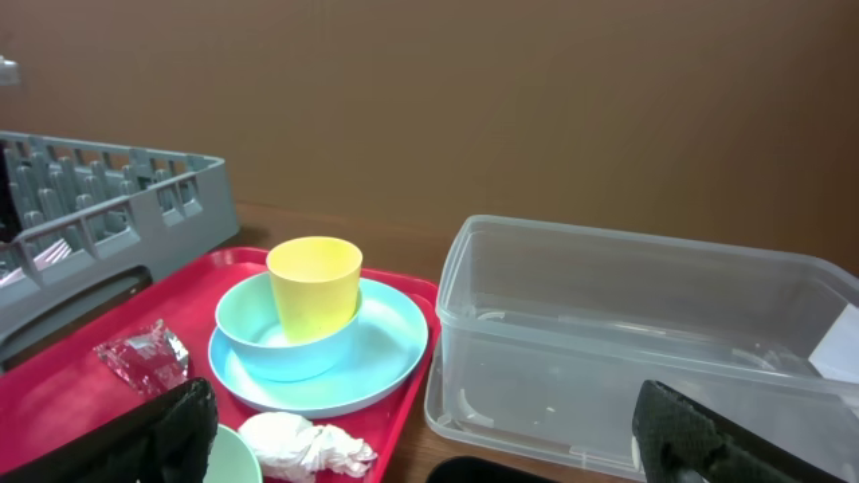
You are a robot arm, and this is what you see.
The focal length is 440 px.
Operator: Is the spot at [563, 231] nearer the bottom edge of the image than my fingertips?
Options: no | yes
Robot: no
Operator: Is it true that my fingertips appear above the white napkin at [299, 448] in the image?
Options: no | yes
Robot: yes
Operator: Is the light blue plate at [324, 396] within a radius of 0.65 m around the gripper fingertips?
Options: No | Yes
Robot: Yes
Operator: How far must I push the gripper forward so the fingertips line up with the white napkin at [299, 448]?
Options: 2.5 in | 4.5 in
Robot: 4.5 in
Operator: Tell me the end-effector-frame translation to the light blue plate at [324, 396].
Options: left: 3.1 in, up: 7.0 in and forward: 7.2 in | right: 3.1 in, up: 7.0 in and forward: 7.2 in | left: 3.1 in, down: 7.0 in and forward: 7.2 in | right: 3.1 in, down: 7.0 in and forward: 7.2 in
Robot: left: 3.1 in, down: 7.0 in and forward: 7.2 in
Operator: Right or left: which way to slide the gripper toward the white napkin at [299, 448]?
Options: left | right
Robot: left
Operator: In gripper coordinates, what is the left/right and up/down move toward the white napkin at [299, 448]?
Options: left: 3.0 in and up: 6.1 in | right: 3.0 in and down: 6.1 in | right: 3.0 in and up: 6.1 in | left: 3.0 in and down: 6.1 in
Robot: left: 3.0 in and down: 6.1 in
